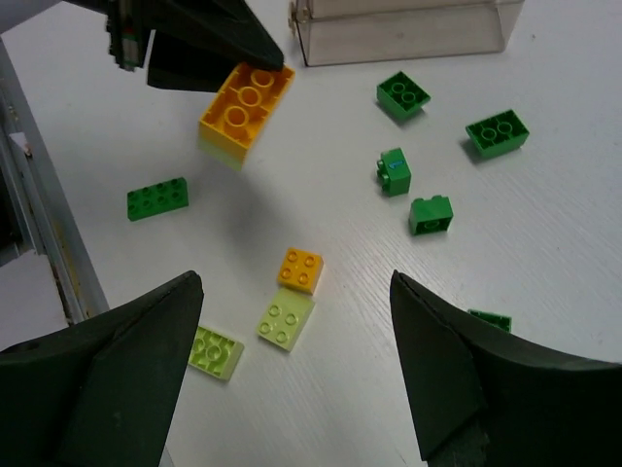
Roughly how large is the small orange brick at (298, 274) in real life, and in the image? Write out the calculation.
Physical span ≈ 3.5 cm
Edge pixels: (294, 289), (306, 252)
Span in pixels = √((306 − 294)² + (289 − 252)²) = 39 px
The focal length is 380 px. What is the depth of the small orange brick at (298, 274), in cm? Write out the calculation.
Depth = focal length × physical span ÷ span in pixels = 380 × 3.5 ÷ 39 = 34.1 cm
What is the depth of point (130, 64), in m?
0.235
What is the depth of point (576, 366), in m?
0.061
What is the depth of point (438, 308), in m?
0.106
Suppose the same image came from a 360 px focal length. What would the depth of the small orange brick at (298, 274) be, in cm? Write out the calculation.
Depth = focal length × physical span ÷ span in pixels = 360 × 3.5 ÷ 39 = 32.3 cm
